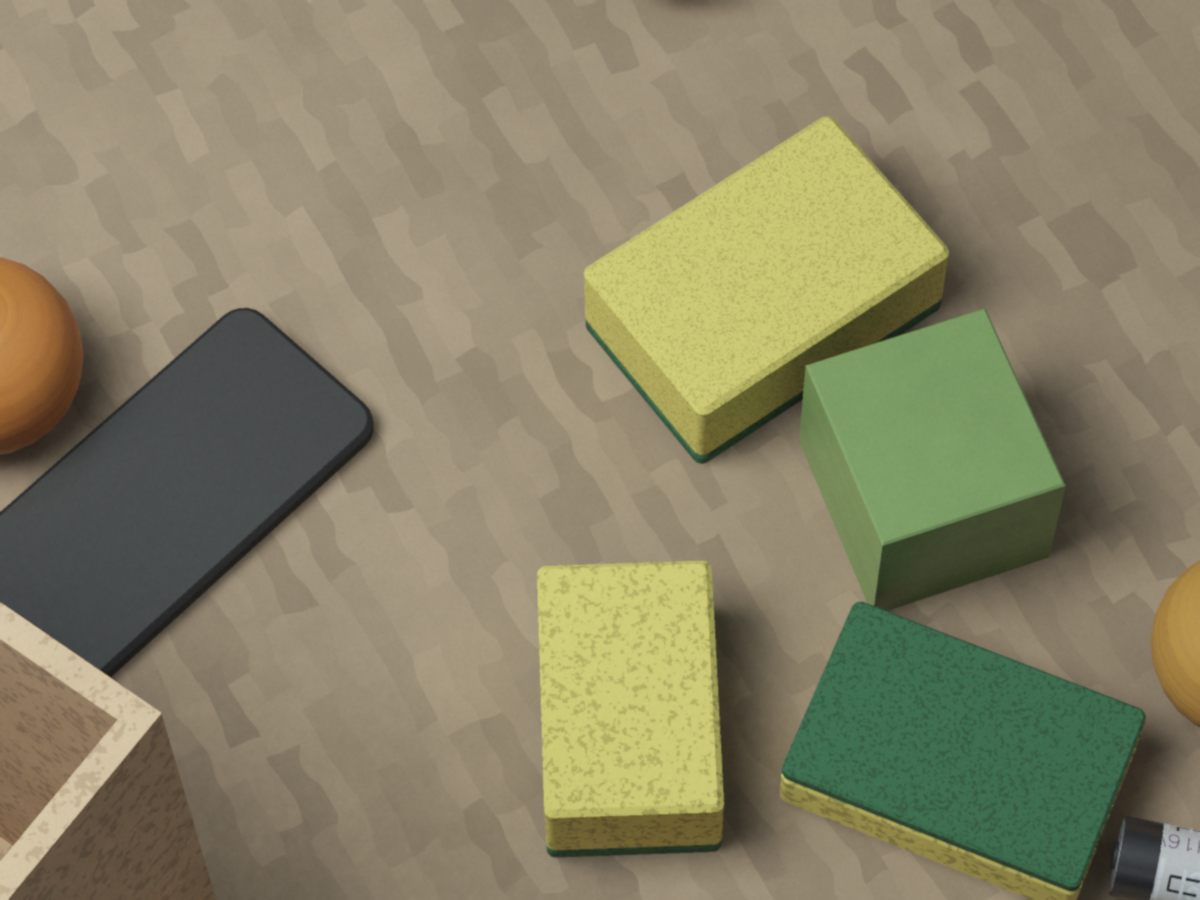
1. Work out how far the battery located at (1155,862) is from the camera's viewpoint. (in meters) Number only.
1.20
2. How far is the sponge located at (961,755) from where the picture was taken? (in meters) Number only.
1.21
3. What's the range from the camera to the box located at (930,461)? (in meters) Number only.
1.22
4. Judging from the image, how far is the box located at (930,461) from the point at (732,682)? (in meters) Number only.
0.10
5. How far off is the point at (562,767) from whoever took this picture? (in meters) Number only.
1.20
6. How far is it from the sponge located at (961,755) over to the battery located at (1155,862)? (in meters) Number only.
0.07
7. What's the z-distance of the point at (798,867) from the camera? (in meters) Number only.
1.22
